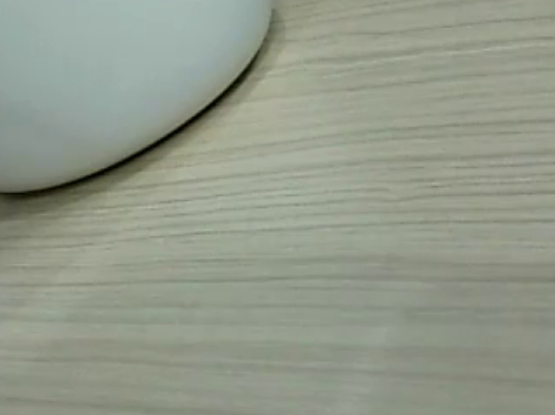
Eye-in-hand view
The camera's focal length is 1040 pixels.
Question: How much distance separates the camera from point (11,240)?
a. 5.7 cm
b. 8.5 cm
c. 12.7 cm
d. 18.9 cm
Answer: d.

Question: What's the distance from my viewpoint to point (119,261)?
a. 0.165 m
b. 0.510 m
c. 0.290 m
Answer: a.

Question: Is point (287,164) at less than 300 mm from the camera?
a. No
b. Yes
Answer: b.

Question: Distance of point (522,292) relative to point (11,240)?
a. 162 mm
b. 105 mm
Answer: b.

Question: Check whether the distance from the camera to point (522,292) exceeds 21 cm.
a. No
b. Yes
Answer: a.

